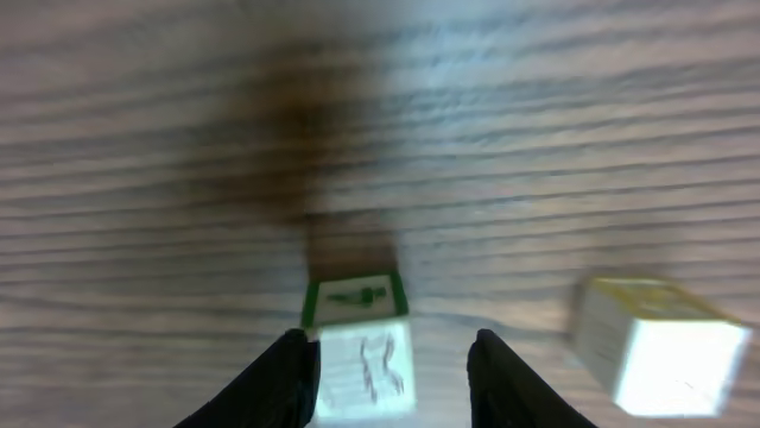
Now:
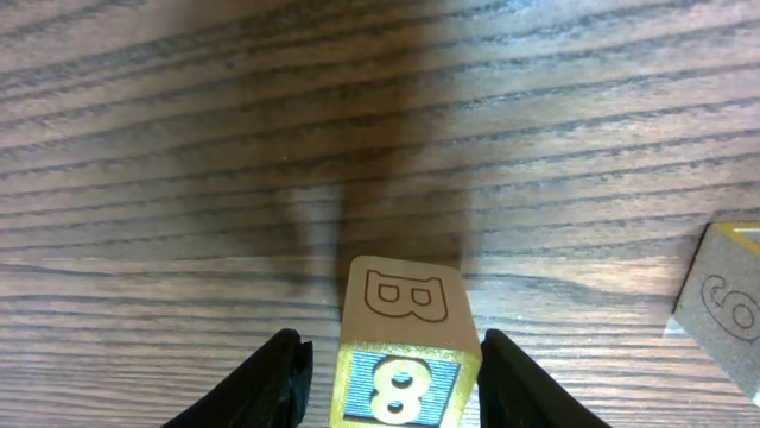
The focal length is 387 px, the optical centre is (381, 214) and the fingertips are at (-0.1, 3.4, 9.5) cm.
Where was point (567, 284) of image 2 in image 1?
[490, 322]
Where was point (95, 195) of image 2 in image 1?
[112, 238]
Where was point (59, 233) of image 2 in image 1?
[72, 269]
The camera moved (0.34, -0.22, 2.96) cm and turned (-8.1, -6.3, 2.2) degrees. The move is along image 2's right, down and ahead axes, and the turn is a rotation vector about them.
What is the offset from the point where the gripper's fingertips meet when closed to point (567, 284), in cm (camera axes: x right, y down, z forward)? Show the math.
Same point in image 1: (490, 322)
Lens distortion: small
Without the rotation = (490, 322) rotated by (8.1, 6.3, -2.2) degrees = (537, 263)
Shift in x = 537 - 567 = -30 px
Pixels from centre = 537 - 381 = 156 px
Depth = (focal length * move right - pixels from centre * move ahead) / shift = (387 * 0.34 - 156 * 2.96) / (-30) = (131.58 - 461.76) / (-30) = -330.18 / (-30) = 11.0 cm
Right of the camera = (x - centre x) * depth / focal length = (567 - 381) * 11.0 / 387 = 5.3 cm
Down from the camera = (y - centre y) * depth / focal length = (284 - 214) * 11.0 / 387 = 2.0 cm
Offset = (right, down, depth) - fingertips = (5.3, 2.0, 11.0) - (-0.1, 3.4, 9.5) = (5.4, -1.4, 1.5) cm
Would the fingertips close on that exact spot? no
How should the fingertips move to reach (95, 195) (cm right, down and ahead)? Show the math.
Same point in image 1: (112, 238)
Lens distortion: small
Without the rotation = (112, 238) rotated by (8.1, 6.3, -2.2) degrees = (171, 192)
Shift in x = 171 - 95 = 76 px
Pixels from centre = 171 - 381 = -210 px
Depth = (focal length * move right - pixels from centre * move ahead) / shift = (387 * 0.34 - (-210) * 2.96) / 76 = (131.58 - (-621.6)) / 76 = 753.18 / 76 = 9.9 cm
Right of the camera = (x - centre x) * depth / focal length = (95 - 381) * 9.9 / 387 = -7.3 cm
Down from the camera = (y - centre y) * depth / focal length = (195 - 214) * 9.9 / 387 = -0.5 cm
Offset = (right, down, depth) - fingertips = (-7.3, -0.5, 9.9) - (-0.1, 3.4, 9.5) = (-7.2, -3.9, 0.4) cm
Would the fingertips close on that exact spot? no
